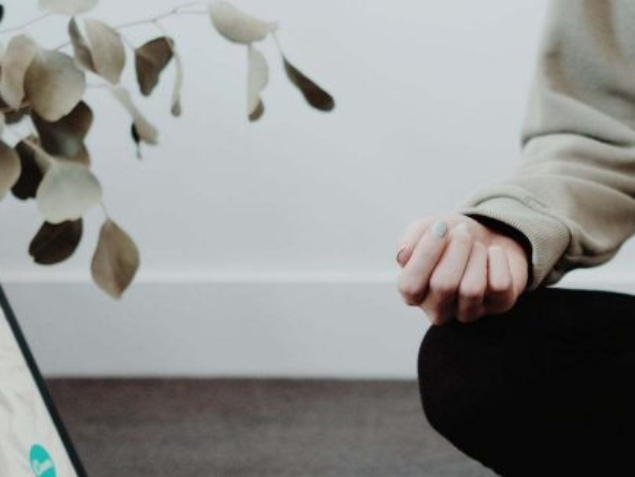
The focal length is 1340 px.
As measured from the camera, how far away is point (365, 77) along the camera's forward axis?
1.57 m

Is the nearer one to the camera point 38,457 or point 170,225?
point 38,457

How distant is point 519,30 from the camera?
1510 millimetres

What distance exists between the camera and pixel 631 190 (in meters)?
1.01

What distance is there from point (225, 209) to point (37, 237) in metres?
0.49

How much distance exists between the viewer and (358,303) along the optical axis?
1622mm

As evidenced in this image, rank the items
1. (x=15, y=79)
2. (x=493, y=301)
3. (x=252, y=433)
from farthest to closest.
(x=252, y=433) > (x=15, y=79) > (x=493, y=301)

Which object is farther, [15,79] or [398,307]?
[398,307]

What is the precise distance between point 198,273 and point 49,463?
0.53 m

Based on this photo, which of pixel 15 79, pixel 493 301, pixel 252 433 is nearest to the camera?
pixel 493 301

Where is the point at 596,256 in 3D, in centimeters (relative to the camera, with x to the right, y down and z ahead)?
(20, 1, 95)

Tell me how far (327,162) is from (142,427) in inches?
14.7

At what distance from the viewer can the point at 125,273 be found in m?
1.15

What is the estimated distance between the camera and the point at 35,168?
3.86ft

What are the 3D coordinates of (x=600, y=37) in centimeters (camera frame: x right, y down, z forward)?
(22, -16, 104)

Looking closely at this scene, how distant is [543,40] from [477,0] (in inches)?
19.4

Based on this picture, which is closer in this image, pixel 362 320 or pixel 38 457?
pixel 38 457

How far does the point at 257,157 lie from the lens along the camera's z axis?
1.62 meters

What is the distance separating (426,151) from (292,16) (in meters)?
0.22

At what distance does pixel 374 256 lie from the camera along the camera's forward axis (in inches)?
63.7

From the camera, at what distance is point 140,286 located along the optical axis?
1668mm

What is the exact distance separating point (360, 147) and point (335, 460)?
1.32 ft

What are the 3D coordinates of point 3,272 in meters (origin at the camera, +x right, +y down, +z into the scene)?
(-0.39, 0.04, 1.72)
